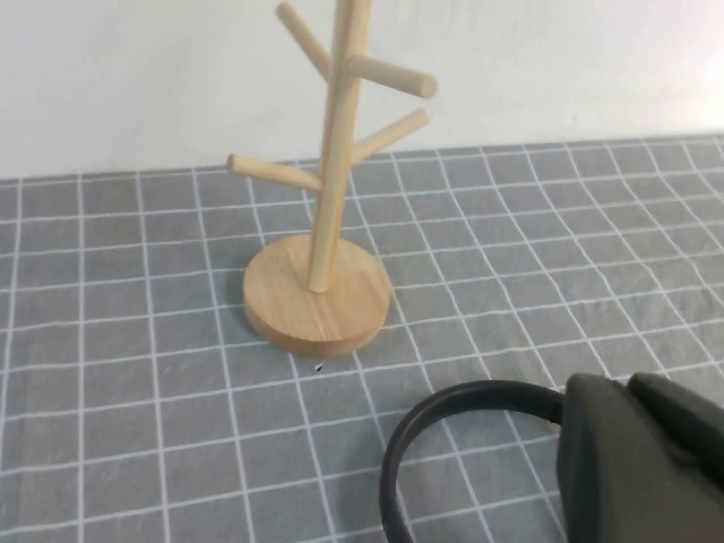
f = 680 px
depth of the spot at pixel (302, 489)	442 millimetres
camera depth of the stand	458 millimetres
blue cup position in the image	Not found
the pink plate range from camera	Not visible
